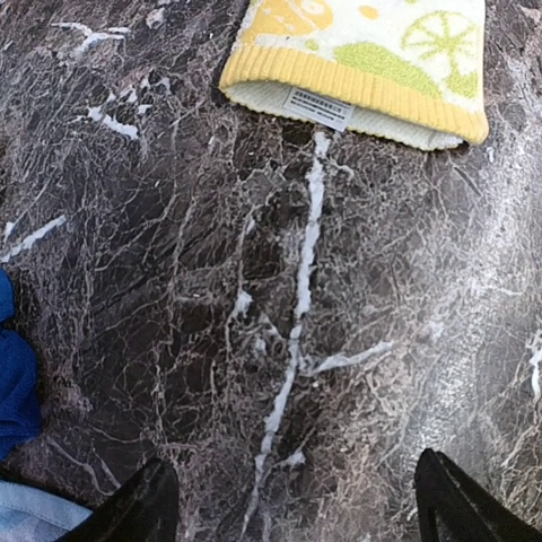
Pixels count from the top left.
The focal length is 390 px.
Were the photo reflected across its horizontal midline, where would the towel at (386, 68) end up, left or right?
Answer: Right
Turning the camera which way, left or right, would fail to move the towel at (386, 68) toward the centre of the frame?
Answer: Left
